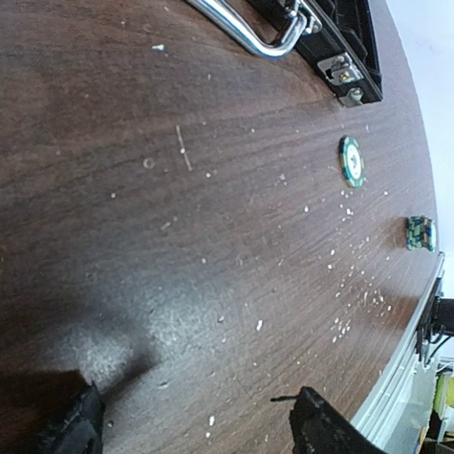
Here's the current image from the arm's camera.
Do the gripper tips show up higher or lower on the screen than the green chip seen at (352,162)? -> lower
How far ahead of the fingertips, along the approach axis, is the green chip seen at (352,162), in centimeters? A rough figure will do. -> 16 cm
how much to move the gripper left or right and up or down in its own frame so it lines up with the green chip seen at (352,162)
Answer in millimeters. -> right 117 mm and up 50 mm
